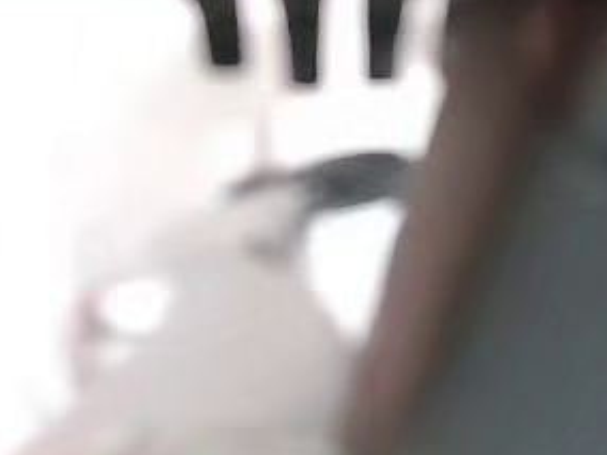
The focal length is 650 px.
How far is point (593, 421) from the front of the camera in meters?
0.068

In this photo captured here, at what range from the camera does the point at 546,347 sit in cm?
6.4

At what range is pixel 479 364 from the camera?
7.0cm

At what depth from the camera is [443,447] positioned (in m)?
0.083

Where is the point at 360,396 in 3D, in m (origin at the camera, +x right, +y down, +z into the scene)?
(0.009, 0.025, 0.100)

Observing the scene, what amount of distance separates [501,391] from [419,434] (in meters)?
0.018

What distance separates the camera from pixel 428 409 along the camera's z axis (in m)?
0.080

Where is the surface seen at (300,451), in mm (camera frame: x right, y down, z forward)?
(0, 34, 106)

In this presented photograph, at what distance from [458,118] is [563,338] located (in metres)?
0.023

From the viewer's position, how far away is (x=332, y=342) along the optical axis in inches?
5.27

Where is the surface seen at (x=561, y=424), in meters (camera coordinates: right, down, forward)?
(0.027, 0.021, 0.070)

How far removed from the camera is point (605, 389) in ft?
0.209

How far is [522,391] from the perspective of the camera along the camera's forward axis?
0.069 m

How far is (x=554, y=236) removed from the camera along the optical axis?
0.056 metres
